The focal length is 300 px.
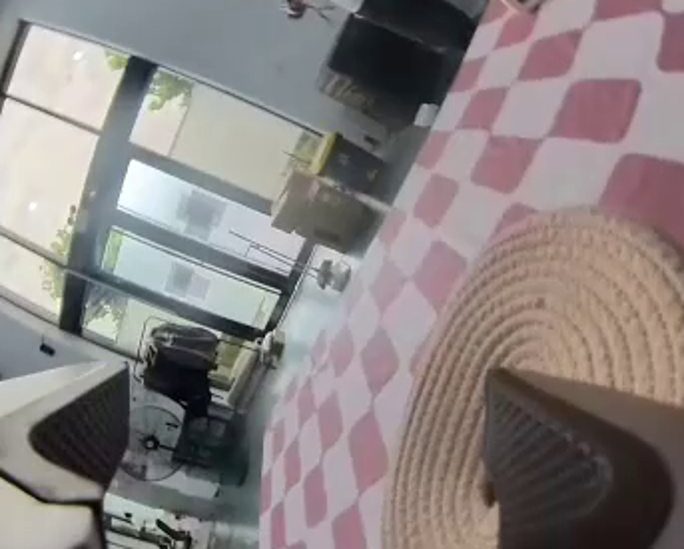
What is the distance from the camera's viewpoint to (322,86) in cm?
213.9

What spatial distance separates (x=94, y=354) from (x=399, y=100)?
4330 mm

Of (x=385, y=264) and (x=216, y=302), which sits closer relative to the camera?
(x=385, y=264)

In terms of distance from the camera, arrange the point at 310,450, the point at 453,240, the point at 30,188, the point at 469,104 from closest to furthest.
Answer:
the point at 453,240, the point at 469,104, the point at 310,450, the point at 30,188

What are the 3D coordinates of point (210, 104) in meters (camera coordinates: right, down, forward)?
(-1.336, -1.737, 2.594)

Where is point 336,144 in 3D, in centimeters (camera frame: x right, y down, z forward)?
(-3.1, -106.0, 232.5)

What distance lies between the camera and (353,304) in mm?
522

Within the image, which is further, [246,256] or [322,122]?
[246,256]

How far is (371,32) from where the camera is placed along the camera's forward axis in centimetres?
179.3

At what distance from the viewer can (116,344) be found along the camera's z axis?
3298 mm

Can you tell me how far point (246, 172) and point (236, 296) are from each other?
146.7 cm

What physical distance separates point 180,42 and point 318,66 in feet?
4.56

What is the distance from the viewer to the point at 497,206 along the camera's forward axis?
29.1 cm

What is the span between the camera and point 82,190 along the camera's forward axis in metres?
2.50

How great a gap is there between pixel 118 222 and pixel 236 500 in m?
3.35

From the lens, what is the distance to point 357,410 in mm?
392

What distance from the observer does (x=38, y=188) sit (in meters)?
2.40
